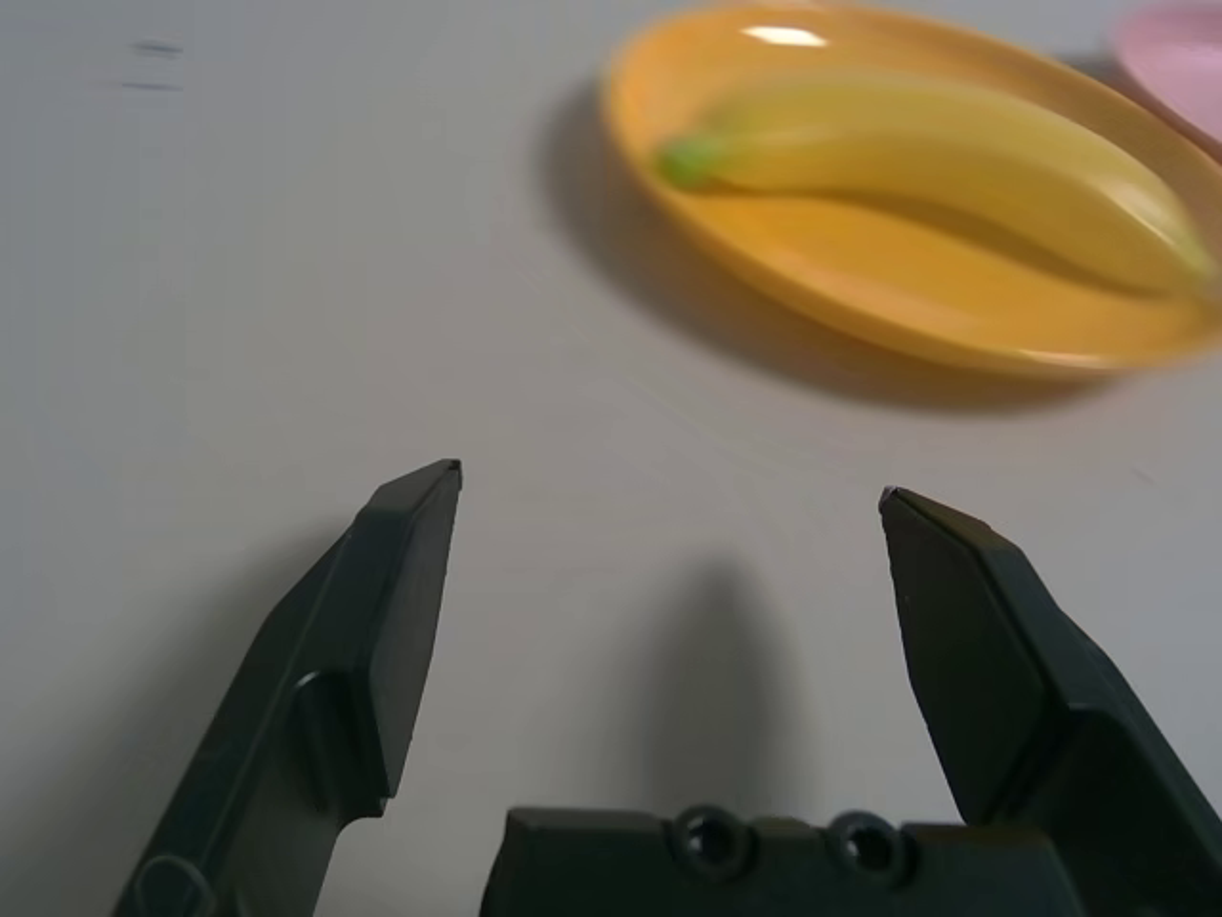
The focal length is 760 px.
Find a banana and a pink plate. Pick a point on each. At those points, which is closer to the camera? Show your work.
Banana: at (986, 153), depth ≈ 21.6 cm
Pink plate: at (1169, 46), depth ≈ 32.3 cm
Depths: 21.6 < 32.3
Closer to the camera: banana
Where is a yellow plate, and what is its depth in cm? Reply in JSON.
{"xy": [905, 285], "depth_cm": 20.8}
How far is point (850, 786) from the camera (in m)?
0.12
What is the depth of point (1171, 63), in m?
0.32
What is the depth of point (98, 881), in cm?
11.1
